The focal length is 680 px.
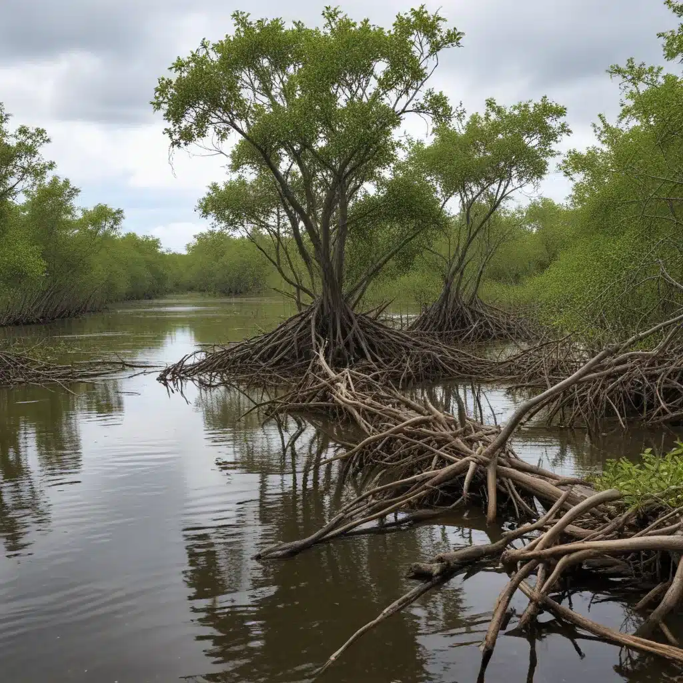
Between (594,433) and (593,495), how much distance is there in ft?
18.3

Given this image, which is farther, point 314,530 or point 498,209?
point 498,209

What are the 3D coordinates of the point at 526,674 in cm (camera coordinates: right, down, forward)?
(88, 159, 326)

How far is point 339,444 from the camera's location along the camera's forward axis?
8477mm

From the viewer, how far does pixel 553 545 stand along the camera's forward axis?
143 inches

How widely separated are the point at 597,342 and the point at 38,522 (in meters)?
7.61

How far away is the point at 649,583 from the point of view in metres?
3.96

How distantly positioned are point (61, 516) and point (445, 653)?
3.78m

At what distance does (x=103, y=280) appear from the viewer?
1896 inches

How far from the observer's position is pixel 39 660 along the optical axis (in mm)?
3494

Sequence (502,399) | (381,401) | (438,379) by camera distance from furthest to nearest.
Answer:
(438,379) > (502,399) > (381,401)

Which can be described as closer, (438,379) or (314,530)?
(314,530)

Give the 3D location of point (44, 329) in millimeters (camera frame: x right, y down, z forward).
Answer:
(-14664, -609, 33719)

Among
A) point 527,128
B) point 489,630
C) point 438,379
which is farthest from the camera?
point 527,128

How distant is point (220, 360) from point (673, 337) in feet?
31.1

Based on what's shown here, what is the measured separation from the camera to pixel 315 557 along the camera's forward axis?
476 centimetres

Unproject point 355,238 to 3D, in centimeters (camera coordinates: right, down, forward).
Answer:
(36, -269, 1781)

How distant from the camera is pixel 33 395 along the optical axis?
1308 centimetres

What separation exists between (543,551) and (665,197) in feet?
25.2

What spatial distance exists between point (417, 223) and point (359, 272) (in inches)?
103

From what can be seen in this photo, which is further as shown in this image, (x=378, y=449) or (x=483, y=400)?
(x=483, y=400)

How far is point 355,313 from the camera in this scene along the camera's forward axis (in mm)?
14875

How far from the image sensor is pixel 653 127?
10969mm
